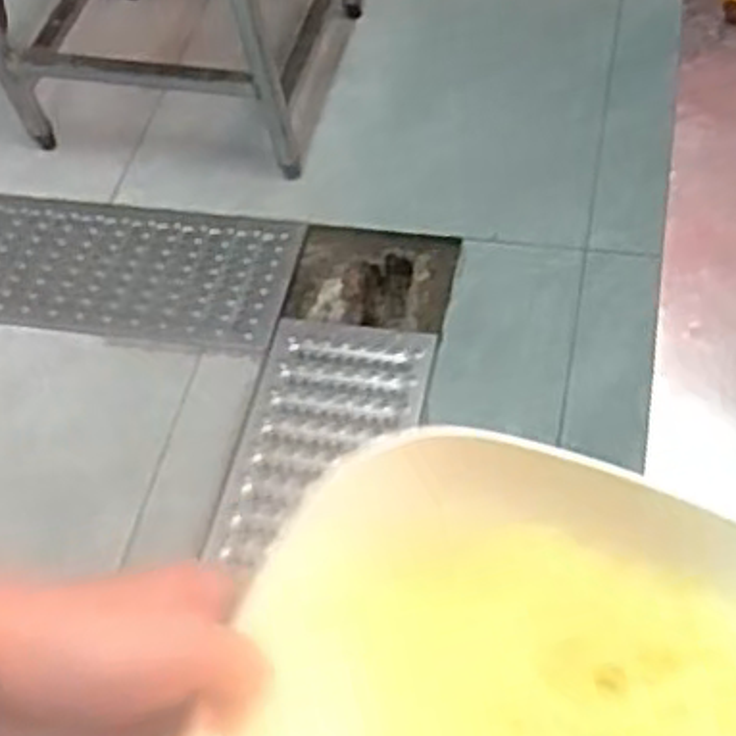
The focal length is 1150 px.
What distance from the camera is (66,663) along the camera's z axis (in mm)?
437

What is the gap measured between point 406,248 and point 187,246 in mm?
369

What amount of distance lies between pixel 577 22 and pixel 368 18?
403 mm

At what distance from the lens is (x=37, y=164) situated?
6.838 feet

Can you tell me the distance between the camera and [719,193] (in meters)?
0.788

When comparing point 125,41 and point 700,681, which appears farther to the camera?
point 125,41

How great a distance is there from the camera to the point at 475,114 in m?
2.008

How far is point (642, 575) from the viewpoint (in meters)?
0.519

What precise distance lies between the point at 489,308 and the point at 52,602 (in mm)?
1374

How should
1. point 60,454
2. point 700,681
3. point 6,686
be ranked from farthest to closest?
point 60,454 > point 700,681 > point 6,686

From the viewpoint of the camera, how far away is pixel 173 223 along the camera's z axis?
1.966 meters

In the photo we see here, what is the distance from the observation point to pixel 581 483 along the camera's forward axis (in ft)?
1.727

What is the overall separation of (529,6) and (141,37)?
32.60 inches

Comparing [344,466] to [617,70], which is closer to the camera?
[344,466]

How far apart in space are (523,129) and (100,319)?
781 millimetres

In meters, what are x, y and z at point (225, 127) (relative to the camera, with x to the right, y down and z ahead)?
(-0.256, -0.432, 2.052)

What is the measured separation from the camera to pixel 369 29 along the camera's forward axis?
83.54 inches

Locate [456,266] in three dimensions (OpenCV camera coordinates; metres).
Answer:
(0.142, -0.164, 1.834)

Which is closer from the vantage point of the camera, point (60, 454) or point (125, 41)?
point (60, 454)

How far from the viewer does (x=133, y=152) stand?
203.9 cm

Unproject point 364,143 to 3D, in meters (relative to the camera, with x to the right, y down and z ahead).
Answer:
(-0.007, -0.395, 1.992)

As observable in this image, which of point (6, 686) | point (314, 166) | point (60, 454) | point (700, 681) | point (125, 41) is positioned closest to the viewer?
point (6, 686)

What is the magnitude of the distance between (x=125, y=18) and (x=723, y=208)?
6.128ft
